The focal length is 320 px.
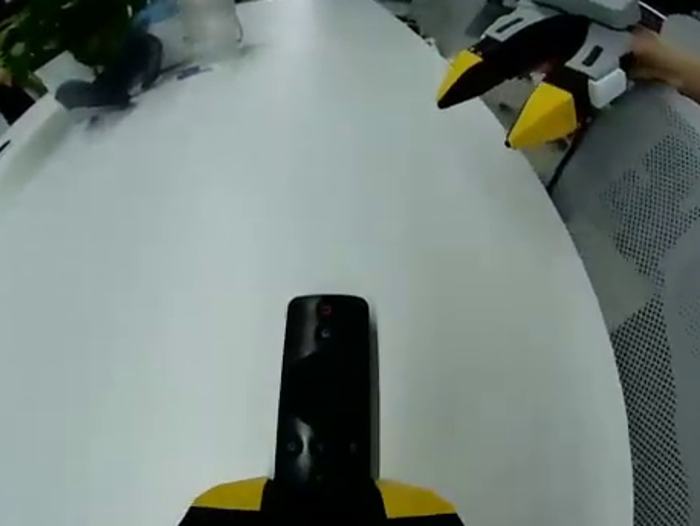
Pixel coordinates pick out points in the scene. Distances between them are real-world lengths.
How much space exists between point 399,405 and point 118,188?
0.265 meters

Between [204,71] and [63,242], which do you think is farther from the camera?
[204,71]

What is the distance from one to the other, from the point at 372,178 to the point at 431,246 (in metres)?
0.066

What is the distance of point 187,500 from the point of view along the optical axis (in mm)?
97

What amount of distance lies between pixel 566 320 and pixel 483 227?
0.254 ft

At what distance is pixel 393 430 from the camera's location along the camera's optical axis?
0.123m

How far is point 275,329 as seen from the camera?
148mm

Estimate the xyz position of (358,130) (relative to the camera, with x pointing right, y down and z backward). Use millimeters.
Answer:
(8, -110, -253)

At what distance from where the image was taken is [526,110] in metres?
0.147

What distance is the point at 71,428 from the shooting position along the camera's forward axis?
0.351ft

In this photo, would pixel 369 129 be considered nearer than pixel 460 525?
No

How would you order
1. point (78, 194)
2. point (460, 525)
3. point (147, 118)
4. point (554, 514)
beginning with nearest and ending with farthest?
point (460, 525) < point (554, 514) < point (78, 194) < point (147, 118)

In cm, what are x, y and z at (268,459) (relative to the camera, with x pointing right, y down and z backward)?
(-3.4, 8.0, -11.3)

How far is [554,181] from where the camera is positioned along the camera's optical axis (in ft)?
0.740

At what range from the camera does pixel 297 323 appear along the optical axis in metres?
0.128

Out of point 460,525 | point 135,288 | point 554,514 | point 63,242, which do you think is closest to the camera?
point 460,525

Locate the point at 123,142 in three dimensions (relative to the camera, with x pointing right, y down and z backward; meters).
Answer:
(-0.231, -0.140, -0.263)

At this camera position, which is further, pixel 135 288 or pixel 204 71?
pixel 204 71

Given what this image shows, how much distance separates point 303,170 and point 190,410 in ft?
0.548

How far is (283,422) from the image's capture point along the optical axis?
10.3cm

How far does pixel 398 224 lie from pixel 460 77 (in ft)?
0.384

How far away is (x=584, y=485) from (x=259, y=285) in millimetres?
204

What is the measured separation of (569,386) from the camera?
13.5 centimetres
